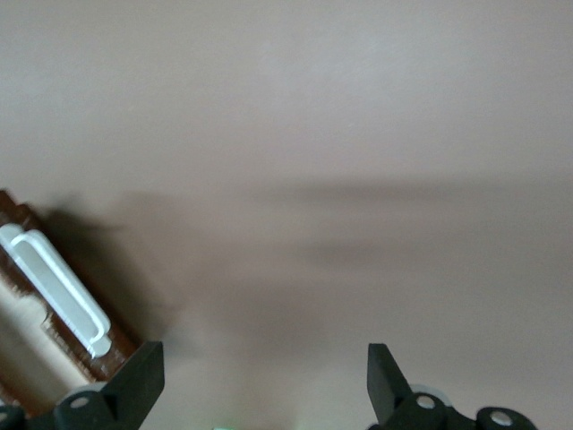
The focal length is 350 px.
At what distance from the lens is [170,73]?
0.493 metres

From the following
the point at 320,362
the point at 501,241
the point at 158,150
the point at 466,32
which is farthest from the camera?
the point at 320,362

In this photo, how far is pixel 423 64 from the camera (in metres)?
0.428

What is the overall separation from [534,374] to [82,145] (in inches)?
31.40

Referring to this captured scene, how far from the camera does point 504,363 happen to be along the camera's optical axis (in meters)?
0.536

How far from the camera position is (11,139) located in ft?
1.907

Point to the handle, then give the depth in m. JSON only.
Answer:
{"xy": [58, 290], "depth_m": 0.451}

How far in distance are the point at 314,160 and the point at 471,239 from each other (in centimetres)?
24.6

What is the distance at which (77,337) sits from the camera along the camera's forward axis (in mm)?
472

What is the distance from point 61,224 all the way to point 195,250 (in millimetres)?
260

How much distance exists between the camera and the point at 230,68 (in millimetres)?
474

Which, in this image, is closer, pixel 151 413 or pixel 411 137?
pixel 411 137

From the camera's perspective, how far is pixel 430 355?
0.557 m

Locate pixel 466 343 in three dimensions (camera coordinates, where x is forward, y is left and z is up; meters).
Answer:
(0.538, -0.276, -0.192)

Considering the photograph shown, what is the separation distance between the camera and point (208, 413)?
70.1 cm

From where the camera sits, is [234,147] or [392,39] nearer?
[392,39]

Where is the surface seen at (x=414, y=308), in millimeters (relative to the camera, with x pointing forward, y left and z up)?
(536, -195, -137)

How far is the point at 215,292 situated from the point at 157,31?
0.409 m
